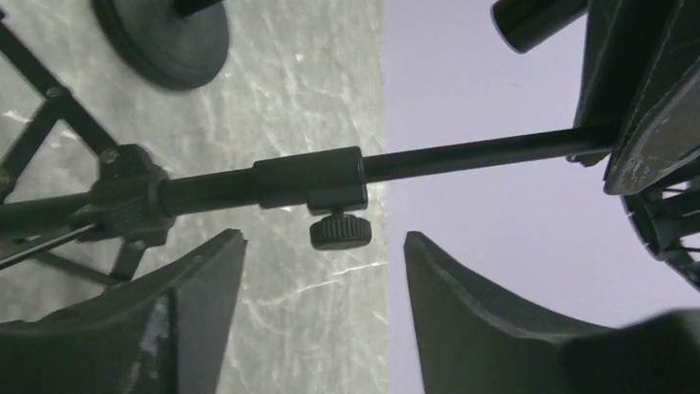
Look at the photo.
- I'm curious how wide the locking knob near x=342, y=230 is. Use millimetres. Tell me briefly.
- Somewhere near 13 millimetres.
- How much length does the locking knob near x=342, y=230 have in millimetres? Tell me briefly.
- Somewhere around 21 millimetres.
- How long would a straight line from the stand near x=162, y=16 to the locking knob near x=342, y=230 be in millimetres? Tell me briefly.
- roughly 229 millimetres
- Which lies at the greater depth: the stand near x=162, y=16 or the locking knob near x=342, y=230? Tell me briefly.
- The stand is deeper.
